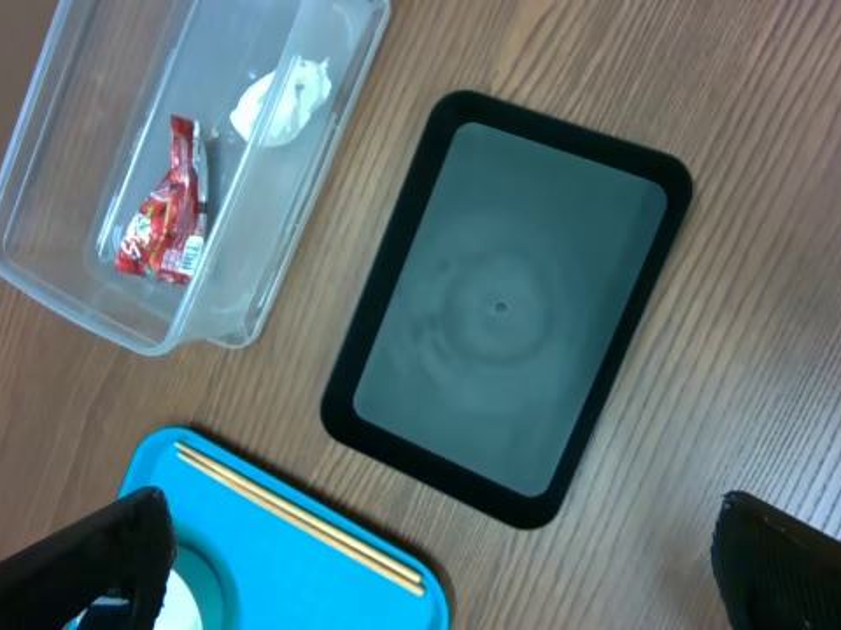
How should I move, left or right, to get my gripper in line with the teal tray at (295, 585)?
From what I can see, left.
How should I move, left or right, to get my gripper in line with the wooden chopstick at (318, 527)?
From what I can see, left.
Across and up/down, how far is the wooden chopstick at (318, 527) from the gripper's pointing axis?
You'd move 10.1 cm left and 27.8 cm down.
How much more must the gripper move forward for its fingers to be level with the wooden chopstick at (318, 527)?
27.4 cm in the pointing direction.
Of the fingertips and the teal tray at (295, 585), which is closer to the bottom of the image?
The teal tray at (295, 585) is nearer the bottom of the image than the fingertips.
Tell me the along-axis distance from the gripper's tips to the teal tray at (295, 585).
Approx. 26.1 cm.
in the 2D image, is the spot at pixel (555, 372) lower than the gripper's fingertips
No.
